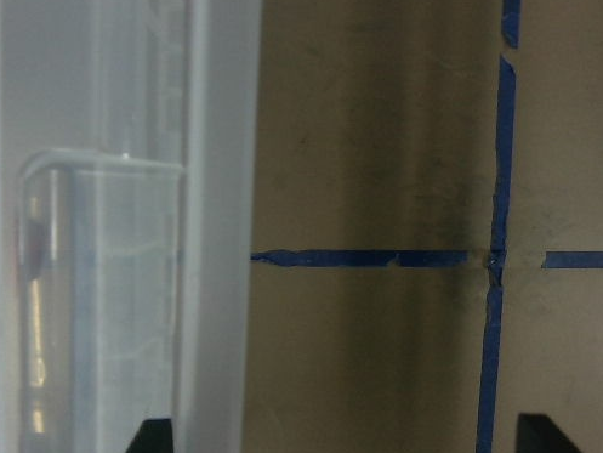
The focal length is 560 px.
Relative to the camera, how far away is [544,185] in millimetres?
322

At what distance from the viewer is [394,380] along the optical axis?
1.096 feet

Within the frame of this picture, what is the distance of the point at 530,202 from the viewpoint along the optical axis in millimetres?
323

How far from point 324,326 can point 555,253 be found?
0.465 feet

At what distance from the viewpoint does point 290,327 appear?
1.073 feet

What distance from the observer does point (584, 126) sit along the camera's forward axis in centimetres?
31.9

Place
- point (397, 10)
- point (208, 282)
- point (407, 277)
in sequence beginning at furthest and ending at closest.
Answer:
point (407, 277) → point (397, 10) → point (208, 282)

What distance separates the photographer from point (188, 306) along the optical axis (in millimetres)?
218

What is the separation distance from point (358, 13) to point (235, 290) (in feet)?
0.574

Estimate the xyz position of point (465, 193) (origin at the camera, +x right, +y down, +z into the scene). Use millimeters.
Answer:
(94, -19, 321)

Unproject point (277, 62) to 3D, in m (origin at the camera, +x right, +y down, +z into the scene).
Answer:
(-0.013, -0.090, 0.307)

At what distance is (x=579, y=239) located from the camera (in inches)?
12.90

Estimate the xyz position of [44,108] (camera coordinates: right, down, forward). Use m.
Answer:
(-0.131, -0.060, 0.286)

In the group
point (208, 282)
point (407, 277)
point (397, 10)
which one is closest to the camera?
point (208, 282)

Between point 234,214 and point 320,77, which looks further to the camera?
point 320,77

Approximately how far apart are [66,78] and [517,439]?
0.259 m

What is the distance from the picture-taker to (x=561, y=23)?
12.22 inches

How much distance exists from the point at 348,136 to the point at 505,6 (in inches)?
4.40

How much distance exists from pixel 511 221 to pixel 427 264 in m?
0.054

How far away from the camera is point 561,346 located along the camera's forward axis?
1.102ft

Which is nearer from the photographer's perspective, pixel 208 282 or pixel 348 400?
pixel 208 282

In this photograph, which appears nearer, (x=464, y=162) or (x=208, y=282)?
(x=208, y=282)

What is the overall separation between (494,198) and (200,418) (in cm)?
20.5
